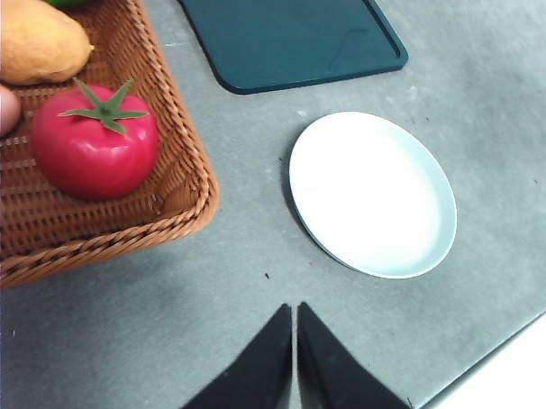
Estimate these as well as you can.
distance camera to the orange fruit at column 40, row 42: 0.299 m
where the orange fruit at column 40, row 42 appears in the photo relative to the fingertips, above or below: above
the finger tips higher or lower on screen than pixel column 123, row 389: higher
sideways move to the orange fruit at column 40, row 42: 0.186 m to the left
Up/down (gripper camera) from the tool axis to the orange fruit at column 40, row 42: up
